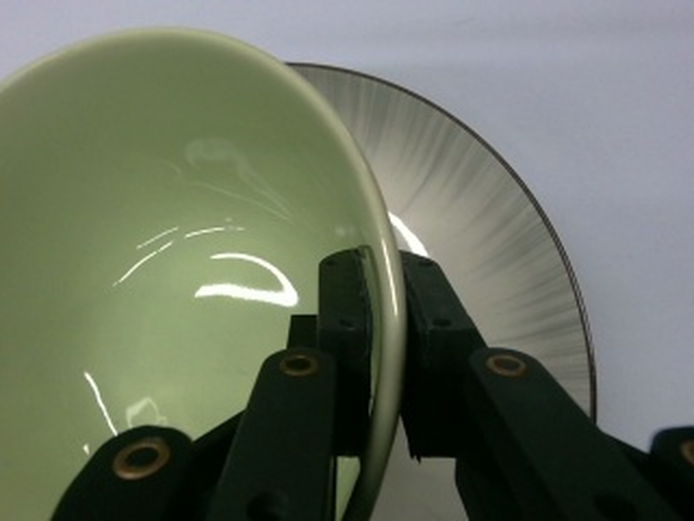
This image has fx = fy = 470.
Please report the distance between the lens and the surface at [554, 189]. (Unit: metres)
Answer: 0.146
Say which is nearer to the lens: the surface at [614, 430] or the surface at [530, 135].
Answer: surface at [614, 430]
The surface at [630, 27] is it farther from camera than the plate @ [506, 250]? Write 1 for yes and 0 for no.
Answer: 1
I need the actual distance from the surface at [562, 146] to the plate @ [506, 250], not the on-screen one. (Unit: metres)
Answer: 0.050
